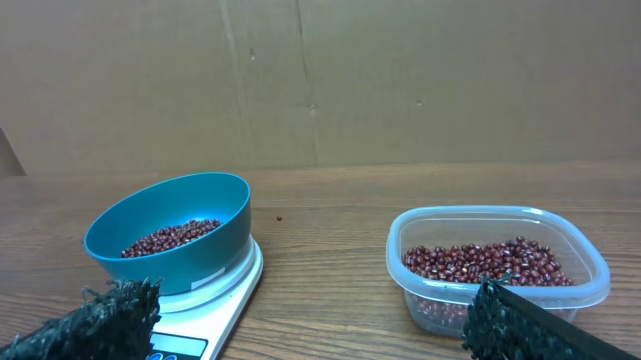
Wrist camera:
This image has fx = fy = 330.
(1) How much up or down, in gripper terms, separates the jaws' aim from the scale located at column 215, row 301?
A: down: 6.8 in B: up: 6.8 in
Solution: A
(2) State the distance between the gripper fingertips and the bowl located at column 175, row 225.
A: 8.7 in B: 14.5 in C: 24.0 in
Solution: B
(3) How far does the tub located at column 496, row 264 lie from the point of view of this shot?
A: 8.3 in B: 12.0 in C: 25.1 in D: 17.3 in
Solution: B
(4) Do we move right or left to line up with the scale located at column 215, row 301?
A: right B: left
Solution: B
